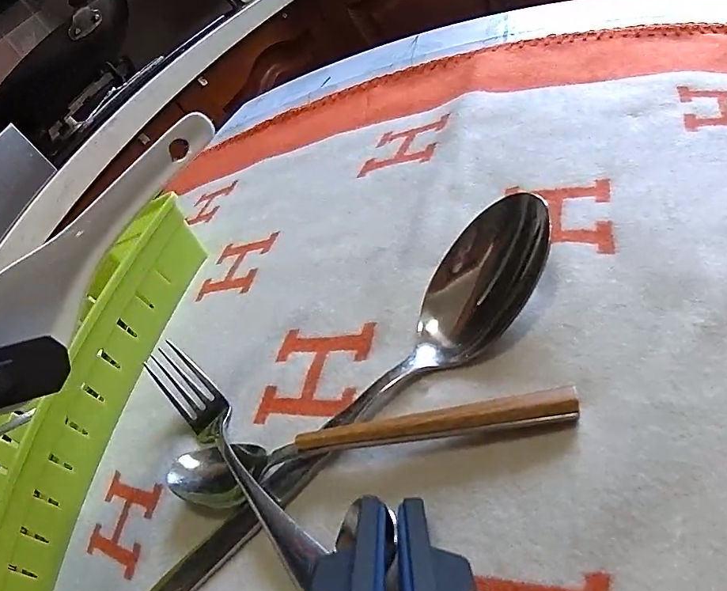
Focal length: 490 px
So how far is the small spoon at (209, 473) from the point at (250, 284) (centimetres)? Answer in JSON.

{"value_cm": 11.2}

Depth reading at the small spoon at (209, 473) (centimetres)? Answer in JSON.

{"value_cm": 16.0}

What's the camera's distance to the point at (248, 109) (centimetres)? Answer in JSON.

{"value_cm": 53.7}

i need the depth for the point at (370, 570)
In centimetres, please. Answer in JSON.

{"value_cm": 8.3}

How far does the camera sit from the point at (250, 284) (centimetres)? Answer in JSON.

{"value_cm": 24.8}

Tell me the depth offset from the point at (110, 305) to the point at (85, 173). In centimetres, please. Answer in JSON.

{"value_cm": 21.5}

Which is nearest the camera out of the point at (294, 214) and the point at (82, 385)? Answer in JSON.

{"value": "point at (82, 385)"}

